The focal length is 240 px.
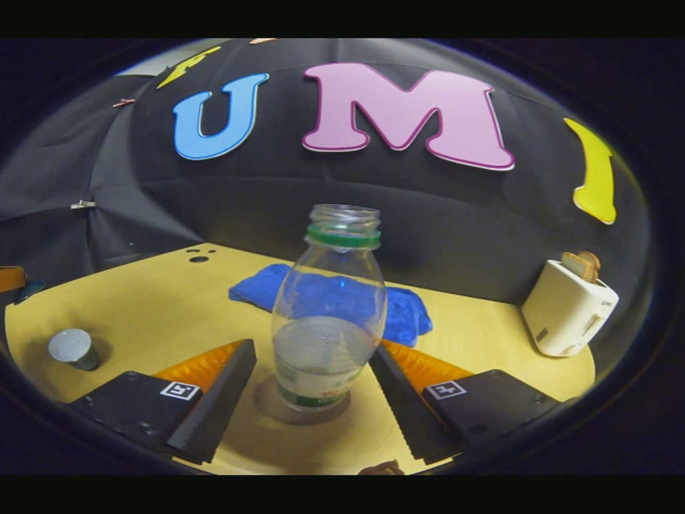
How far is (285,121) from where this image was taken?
0.476 meters

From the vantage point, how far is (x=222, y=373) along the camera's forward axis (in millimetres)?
86

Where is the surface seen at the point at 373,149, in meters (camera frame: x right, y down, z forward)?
(0.075, -0.265, 0.461)

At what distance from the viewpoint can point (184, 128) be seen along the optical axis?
1.687ft

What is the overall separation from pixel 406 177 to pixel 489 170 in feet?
0.637

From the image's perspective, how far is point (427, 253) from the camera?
52.3 cm

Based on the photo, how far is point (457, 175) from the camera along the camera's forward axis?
1.420 ft

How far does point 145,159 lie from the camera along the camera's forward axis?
0.543 m

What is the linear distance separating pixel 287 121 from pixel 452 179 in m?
0.403

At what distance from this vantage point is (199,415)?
0.050m

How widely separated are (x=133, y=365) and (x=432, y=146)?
644mm

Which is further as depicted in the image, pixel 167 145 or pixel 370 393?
pixel 167 145

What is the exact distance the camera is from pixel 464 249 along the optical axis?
0.490 metres

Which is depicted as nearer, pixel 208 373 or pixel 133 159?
pixel 208 373

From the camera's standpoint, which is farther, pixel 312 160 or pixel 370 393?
pixel 312 160

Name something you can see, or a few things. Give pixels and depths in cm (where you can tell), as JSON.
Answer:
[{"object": "clear water bottle", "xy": [329, 321]}, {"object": "blue cloth", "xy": [404, 314], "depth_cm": 33.4}, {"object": "white toaster", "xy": [568, 310]}, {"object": "brown coaster", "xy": [282, 414]}, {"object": "lid", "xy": [29, 289]}, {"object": "teacup", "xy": [72, 348]}]

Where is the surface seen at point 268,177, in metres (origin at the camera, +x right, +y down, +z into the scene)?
(-0.180, -0.237, 0.553)
